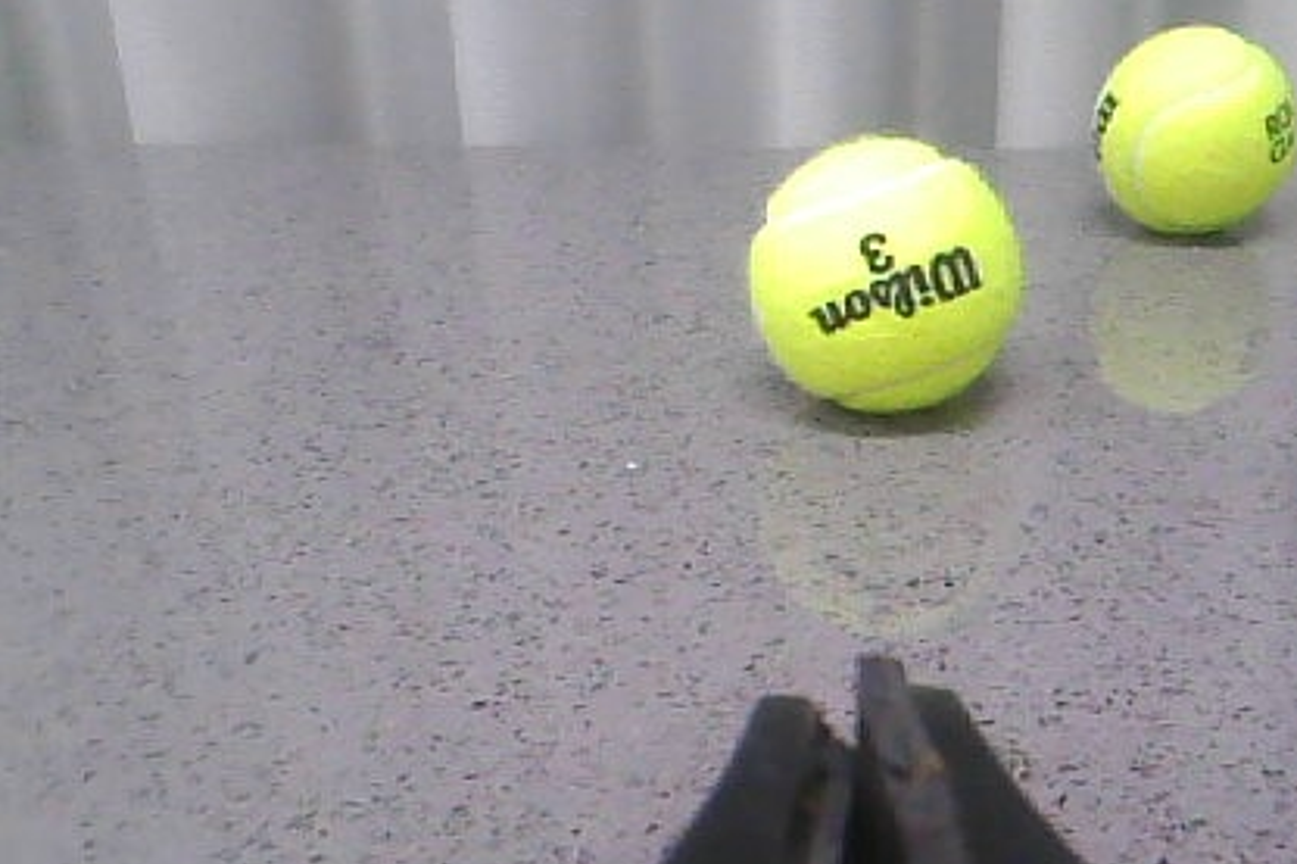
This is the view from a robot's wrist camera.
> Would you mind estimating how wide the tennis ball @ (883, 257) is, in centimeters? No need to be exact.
About 7 cm
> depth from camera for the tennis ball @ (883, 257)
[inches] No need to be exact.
About 14 in
